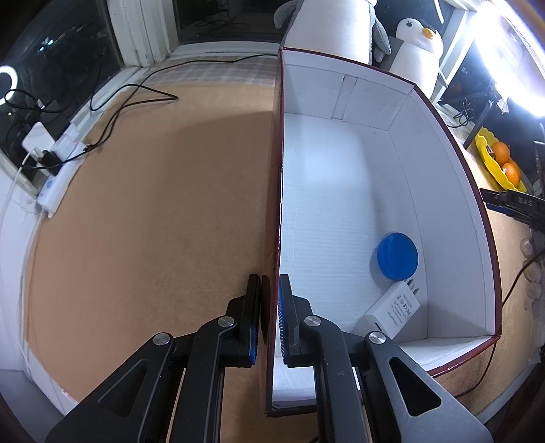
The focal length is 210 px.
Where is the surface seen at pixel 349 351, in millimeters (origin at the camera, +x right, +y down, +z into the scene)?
(31, 48, 65)

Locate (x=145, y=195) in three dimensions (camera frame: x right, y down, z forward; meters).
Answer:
(-0.140, -0.035, 0.208)

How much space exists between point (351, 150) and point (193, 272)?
0.237 metres

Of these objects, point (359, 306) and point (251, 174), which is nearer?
point (359, 306)

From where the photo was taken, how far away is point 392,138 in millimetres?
264

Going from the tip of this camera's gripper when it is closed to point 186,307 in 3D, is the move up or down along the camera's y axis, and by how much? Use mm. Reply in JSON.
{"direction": "down", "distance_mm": 37}

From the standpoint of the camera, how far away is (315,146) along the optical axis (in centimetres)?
24.5

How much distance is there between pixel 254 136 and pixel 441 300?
294mm

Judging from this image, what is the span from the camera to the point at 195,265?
182 millimetres

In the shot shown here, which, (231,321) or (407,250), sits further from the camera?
(407,250)

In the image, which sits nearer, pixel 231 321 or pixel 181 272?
pixel 231 321

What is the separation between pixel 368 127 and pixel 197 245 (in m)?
0.292

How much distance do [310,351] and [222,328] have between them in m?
0.035

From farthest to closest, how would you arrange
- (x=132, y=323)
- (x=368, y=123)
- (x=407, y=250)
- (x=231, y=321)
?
(x=368, y=123) > (x=407, y=250) > (x=132, y=323) > (x=231, y=321)

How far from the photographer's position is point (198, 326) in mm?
161

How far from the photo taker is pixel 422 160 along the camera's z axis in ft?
0.644

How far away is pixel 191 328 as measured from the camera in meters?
0.160

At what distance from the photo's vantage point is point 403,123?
228 millimetres

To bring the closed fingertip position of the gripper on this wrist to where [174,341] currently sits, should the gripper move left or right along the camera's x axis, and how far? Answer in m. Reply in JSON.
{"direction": "left", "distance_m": 0.037}

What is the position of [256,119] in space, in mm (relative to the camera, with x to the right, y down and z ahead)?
(-17, -147, 261)

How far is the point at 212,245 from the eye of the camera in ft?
0.626

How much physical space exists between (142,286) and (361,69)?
34.8 centimetres

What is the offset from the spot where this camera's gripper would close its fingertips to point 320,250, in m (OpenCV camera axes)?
(0.050, -0.012, 0.064)

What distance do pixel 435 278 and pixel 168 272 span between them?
27.9 cm

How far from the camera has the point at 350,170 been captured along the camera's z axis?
0.234 meters

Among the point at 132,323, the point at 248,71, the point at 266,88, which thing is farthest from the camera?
the point at 248,71

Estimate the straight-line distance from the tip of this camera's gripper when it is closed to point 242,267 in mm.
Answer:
59
